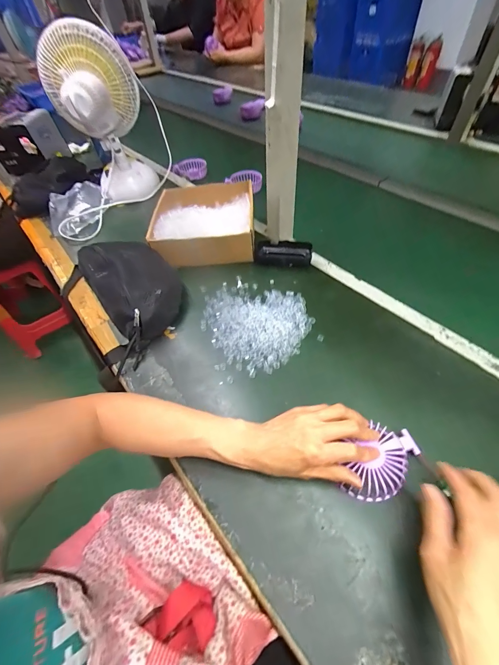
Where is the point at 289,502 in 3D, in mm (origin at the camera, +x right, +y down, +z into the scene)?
(47, 198, 342)

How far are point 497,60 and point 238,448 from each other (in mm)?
1185

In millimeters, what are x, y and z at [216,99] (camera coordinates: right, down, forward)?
(-143, -1027, 1292)

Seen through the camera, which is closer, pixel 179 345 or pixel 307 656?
pixel 307 656

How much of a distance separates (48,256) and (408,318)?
29.96 inches

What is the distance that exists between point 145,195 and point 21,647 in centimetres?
83.2

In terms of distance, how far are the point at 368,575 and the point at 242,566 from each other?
129mm

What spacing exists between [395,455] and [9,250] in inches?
50.85

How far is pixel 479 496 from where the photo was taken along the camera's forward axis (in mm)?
267

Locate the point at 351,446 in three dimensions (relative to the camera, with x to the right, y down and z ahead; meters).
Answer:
(0.107, 0.119, 0.306)

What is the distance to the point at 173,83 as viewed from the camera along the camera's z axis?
5.708 feet

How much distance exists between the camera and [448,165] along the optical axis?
92.0 centimetres

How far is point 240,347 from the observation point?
46.6cm

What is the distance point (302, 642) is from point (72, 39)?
1.072 metres

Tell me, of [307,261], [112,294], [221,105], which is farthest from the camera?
[221,105]

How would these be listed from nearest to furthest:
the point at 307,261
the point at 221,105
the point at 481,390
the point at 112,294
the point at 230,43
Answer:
the point at 481,390 → the point at 112,294 → the point at 307,261 → the point at 221,105 → the point at 230,43

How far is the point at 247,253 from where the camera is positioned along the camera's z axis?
0.577 meters

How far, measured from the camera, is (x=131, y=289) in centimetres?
48.0

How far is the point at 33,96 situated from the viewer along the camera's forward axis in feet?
4.569

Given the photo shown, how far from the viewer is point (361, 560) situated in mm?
304

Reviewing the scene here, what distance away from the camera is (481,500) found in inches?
10.39

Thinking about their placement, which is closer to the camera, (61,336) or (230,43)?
(61,336)

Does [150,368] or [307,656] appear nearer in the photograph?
[307,656]
